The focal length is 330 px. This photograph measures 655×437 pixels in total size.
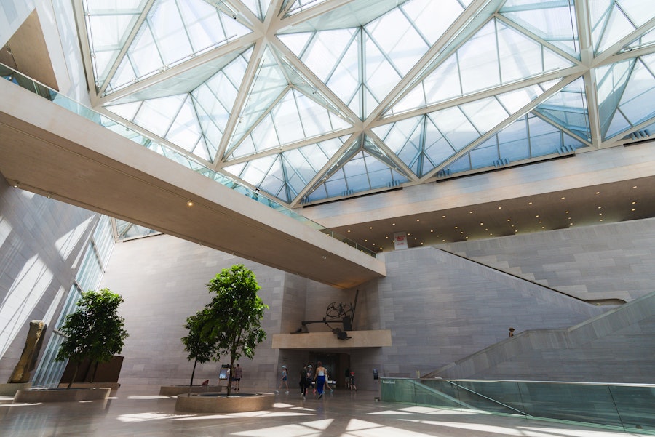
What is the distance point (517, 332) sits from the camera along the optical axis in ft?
64.5

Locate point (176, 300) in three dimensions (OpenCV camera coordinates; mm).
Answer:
(-14308, 7792, 30938)

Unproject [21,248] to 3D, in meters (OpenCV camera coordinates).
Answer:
(-12.02, 1.17, 12.82)

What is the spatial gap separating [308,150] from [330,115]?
477cm

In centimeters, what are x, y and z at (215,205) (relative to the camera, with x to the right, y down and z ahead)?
(-507, -59, 1482)

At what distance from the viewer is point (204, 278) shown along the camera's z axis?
30891 millimetres

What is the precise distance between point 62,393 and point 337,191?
23701 millimetres

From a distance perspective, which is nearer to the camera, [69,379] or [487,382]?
[487,382]

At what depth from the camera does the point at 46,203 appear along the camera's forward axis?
14.9 metres

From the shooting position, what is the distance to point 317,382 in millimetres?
15852

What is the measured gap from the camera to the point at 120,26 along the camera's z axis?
47.5ft

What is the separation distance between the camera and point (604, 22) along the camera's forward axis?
52.5 feet

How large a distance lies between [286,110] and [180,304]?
20.4m

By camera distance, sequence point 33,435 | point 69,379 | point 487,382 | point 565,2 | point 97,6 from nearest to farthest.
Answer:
point 33,435 → point 487,382 → point 97,6 → point 565,2 → point 69,379

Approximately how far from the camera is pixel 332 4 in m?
14.2

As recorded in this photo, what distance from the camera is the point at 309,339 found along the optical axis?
81.4ft

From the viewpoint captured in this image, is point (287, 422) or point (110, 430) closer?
point (110, 430)

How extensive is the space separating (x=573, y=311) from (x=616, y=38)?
586 inches

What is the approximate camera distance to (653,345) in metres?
13.6

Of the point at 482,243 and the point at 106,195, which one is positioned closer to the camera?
the point at 106,195

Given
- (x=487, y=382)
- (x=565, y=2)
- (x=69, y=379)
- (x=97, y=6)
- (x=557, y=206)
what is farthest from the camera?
(x=557, y=206)

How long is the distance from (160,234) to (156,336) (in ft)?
35.1

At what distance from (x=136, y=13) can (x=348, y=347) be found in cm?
2297
